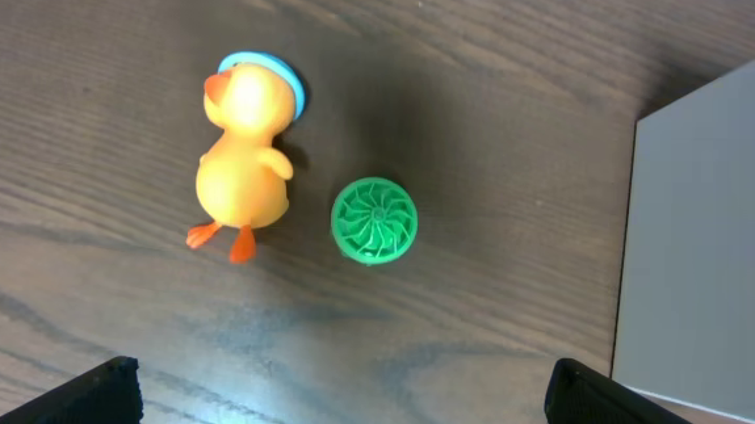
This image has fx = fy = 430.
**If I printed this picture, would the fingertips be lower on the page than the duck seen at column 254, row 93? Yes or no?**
Yes

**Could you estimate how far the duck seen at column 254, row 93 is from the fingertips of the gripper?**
0.184 m

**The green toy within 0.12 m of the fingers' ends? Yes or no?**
No

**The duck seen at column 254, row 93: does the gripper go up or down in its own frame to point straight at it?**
Up

